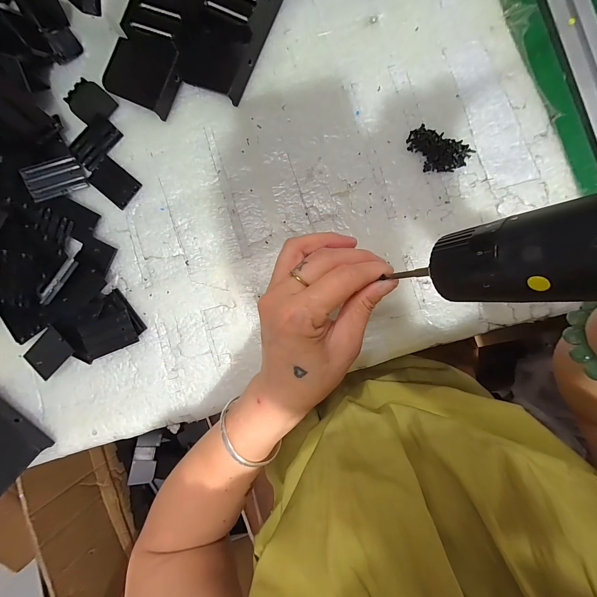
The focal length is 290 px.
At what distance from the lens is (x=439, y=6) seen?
0.964 feet

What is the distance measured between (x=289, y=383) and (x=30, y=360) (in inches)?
11.98

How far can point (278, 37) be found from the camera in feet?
1.006

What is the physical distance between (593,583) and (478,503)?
1.86 inches

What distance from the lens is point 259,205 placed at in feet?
0.991

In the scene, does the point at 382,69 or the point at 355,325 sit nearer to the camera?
the point at 355,325

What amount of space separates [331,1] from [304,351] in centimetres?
37.5

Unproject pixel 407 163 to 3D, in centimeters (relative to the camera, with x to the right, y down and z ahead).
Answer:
(11.3, -13.9, 29.5)

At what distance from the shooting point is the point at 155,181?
1.018 ft

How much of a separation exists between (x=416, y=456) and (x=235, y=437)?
14.1 cm

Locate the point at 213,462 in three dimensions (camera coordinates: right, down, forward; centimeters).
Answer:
(-6.6, 12.6, 22.1)

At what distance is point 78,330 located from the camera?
29.7cm

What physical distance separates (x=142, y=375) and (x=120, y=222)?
0.167 m

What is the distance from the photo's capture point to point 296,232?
299mm

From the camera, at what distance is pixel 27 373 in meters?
0.314

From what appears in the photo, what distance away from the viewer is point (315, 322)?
162mm

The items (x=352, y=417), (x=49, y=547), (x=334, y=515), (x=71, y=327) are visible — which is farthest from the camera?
(x=49, y=547)

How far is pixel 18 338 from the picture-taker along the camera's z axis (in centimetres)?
30.0

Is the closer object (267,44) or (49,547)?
(267,44)

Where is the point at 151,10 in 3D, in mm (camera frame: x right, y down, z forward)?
(-148, -289, 287)

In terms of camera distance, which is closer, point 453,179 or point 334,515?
point 334,515

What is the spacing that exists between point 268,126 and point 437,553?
0.366 m

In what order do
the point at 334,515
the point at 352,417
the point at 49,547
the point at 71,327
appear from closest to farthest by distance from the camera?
1. the point at 334,515
2. the point at 352,417
3. the point at 71,327
4. the point at 49,547
